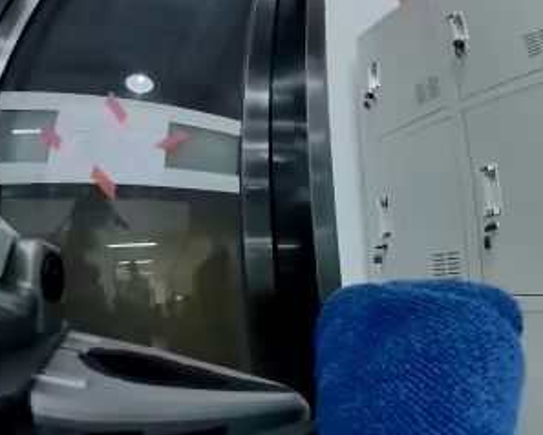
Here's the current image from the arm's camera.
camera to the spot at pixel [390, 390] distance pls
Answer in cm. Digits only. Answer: 5.2
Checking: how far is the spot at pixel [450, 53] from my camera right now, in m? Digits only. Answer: 0.569
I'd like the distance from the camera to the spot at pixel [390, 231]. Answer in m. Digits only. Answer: 0.682
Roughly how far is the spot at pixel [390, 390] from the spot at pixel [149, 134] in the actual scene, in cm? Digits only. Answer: 90.3
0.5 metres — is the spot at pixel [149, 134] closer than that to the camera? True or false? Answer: False.
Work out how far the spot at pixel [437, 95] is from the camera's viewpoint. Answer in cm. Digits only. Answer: 59.2
